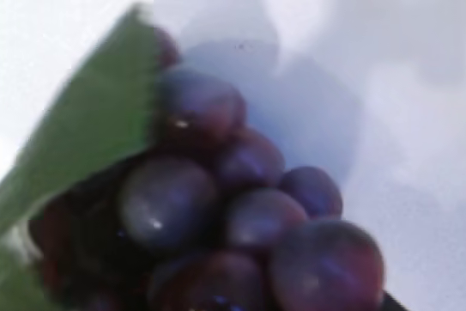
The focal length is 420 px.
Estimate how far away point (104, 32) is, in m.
0.113
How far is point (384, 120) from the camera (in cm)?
11.9
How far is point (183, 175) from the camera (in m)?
0.082
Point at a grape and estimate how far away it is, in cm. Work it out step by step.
Location: (327, 264)
Edges: (271, 276), (384, 276)
Size in pixels = 384 - 271 = 113 px
Actual size: about 2.1 cm
Depth = focal length * actual size / size in pixels = 420 * 2.1 / 113 = 7.8 cm
